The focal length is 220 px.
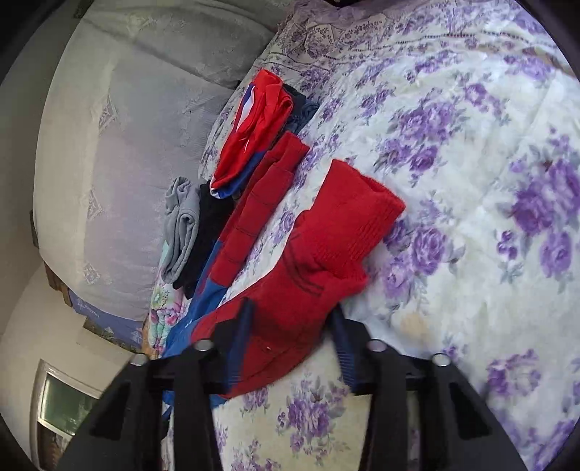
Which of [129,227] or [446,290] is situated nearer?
[446,290]

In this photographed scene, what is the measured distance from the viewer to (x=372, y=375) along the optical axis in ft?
0.208

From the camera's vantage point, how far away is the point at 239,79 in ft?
1.830

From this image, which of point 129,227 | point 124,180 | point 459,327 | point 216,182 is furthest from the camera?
point 129,227

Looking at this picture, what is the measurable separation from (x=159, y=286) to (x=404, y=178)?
0.767m

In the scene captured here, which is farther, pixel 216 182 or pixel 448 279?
pixel 216 182

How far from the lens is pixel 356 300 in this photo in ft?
0.368

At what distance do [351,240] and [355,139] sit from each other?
126 millimetres

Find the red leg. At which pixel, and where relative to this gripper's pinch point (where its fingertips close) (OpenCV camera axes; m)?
(326, 253), offset (0.016, -0.033, -0.025)

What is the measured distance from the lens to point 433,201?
92 mm

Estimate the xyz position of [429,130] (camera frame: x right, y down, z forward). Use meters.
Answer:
(0.086, -0.072, 0.104)

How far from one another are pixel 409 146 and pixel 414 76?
0.087 m

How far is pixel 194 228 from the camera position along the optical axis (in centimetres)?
45.3

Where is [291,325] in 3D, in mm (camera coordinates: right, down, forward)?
(1, 42, 114)

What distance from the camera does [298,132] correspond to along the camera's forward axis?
33.8cm

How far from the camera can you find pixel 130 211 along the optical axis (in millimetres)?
791

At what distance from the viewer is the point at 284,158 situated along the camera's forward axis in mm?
270

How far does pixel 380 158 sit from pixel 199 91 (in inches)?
27.34
